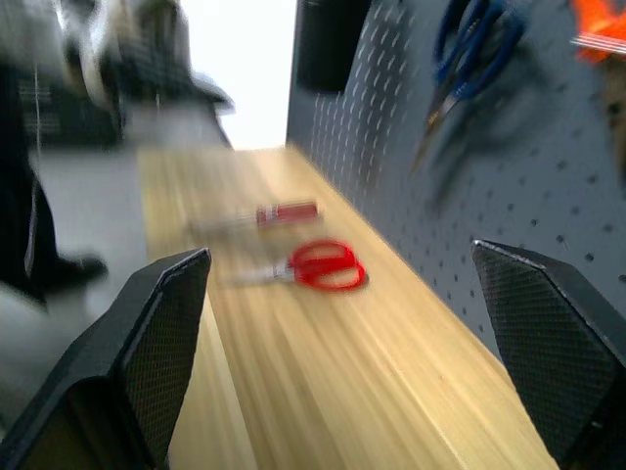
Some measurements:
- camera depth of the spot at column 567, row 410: 0.068 metres
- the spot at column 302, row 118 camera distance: 0.781 metres
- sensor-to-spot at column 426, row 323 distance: 0.394 metres
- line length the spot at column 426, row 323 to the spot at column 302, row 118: 0.522 metres
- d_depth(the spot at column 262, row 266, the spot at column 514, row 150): 0.157 metres
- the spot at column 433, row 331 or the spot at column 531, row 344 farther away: the spot at column 433, row 331
